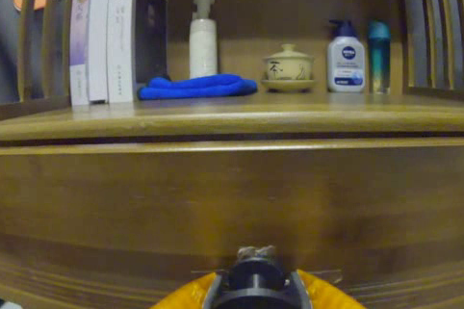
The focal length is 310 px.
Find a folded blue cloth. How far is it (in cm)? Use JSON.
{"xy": [199, 86], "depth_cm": 38.1}
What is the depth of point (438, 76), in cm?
39.4
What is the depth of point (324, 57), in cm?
50.2
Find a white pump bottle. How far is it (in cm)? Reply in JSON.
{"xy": [203, 38], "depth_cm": 45.4}
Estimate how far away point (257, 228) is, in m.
0.15
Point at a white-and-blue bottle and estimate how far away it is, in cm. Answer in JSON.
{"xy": [346, 58], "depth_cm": 46.8}
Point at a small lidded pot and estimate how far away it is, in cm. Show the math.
Position in the image: (288, 64)
Opposite edges: (265, 67), (312, 67)
Size in pixels = 312 - 265 = 47 px
Real size ≈ 7.1 cm
Distance from the camera = focal length × real size / size in pixels = 310 × 7.1 / 47 = 46.8 cm
